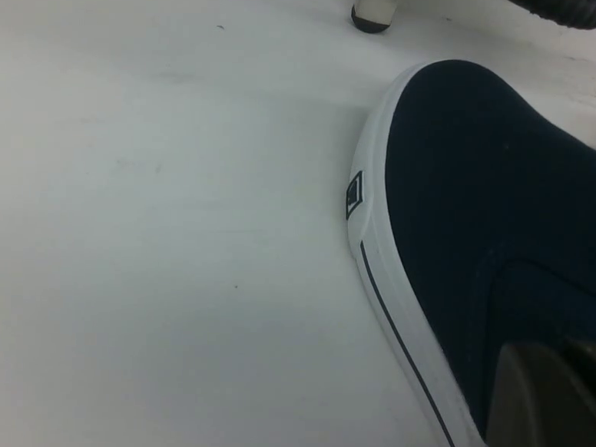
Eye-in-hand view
1. Please report the distance between the lens and the surface at (569, 190). I need it in centimeters. Format: JSON
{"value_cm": 22.1}
2. Which is the more distant of the surface at (284, 83) and the surface at (393, 267)? Format: JSON
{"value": "surface at (284, 83)"}
3. How far does the surface at (234, 430) lie from the point of view of this shot (centimeters)? Format: JSON
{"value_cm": 21.1}
4. What's the straight distance from the surface at (234, 430) over to the surface at (288, 123) (centimeters)? Format: JSON
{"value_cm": 14.9}
5. The surface at (288, 123) vs the surface at (422, 283): is the first one farther from the camera? Format: JSON
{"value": true}
